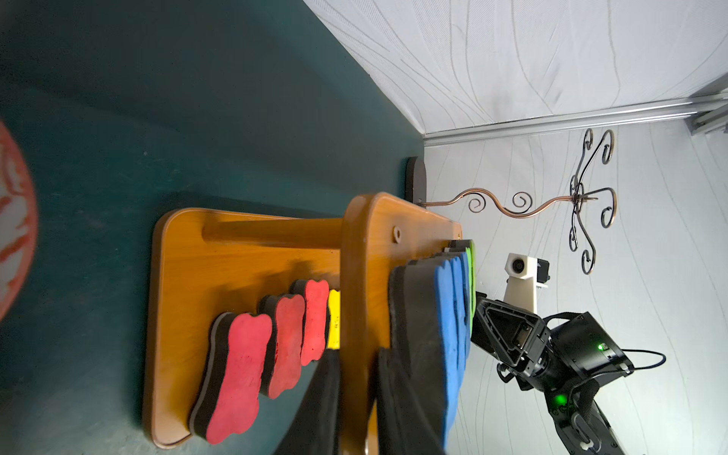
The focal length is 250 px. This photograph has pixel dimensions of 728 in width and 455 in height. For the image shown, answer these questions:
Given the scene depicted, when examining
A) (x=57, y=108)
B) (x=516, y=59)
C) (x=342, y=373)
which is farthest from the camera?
(x=516, y=59)

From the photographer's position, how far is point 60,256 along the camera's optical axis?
0.402 feet

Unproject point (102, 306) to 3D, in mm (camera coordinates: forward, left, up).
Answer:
(136, 137, -43)

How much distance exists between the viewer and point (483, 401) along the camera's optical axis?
712 millimetres

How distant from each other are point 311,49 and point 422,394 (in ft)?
1.043

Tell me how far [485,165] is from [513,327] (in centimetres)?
49.4

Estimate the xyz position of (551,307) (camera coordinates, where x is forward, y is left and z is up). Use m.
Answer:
(0.633, -0.478, -0.204)

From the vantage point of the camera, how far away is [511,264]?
0.360 m

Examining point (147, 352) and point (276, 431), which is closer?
point (147, 352)

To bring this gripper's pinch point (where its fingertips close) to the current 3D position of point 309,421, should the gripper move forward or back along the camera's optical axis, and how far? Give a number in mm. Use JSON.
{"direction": "back", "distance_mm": 34}

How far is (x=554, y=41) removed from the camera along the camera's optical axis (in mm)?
362

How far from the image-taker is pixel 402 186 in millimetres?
568

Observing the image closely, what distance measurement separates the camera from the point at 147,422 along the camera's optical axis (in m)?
0.149

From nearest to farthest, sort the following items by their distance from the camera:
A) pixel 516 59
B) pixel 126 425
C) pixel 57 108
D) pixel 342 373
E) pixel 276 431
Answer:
pixel 342 373, pixel 57 108, pixel 126 425, pixel 276 431, pixel 516 59

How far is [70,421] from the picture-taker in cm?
12.6

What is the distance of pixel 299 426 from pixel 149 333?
0.144m

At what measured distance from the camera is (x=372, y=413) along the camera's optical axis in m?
0.081

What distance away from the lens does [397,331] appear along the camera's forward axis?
0.095m

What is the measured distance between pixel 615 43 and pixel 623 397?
2.224 ft

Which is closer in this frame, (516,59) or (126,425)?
(126,425)

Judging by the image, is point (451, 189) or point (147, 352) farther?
point (451, 189)

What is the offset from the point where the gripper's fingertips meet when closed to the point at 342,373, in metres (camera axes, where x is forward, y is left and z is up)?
(-0.012, 0.006, 0.003)

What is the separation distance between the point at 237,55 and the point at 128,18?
0.071 meters

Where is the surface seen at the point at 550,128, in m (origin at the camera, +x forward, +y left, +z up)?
(0.621, -0.468, 0.209)

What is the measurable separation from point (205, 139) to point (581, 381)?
49.1cm

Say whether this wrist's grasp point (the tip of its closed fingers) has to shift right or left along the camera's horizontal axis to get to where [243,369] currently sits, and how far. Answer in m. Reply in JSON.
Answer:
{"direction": "left", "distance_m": 0.080}

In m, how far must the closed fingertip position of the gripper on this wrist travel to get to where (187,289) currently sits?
0.129
